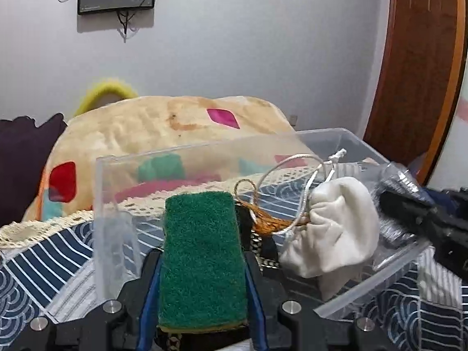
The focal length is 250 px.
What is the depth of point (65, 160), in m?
0.502
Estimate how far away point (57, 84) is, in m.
1.129
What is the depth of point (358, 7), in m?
1.280
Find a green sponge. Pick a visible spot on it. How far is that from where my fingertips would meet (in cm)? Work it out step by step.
Where the fingertips would meet: at (203, 262), depth ≈ 13.1 cm
Green sponge: at (202, 271), depth ≈ 10.4 cm
Forward = object depth - fingertip depth = 10.4 - 13.1 = -2.7 cm
Right of the fingertips ≈ 0.0 cm
Down from the fingertips ≈ -0.3 cm
Total distance = √(forward² + right² + down²) = √((-2.7)² + 0.0² + (-0.3)²) = 2.7 cm
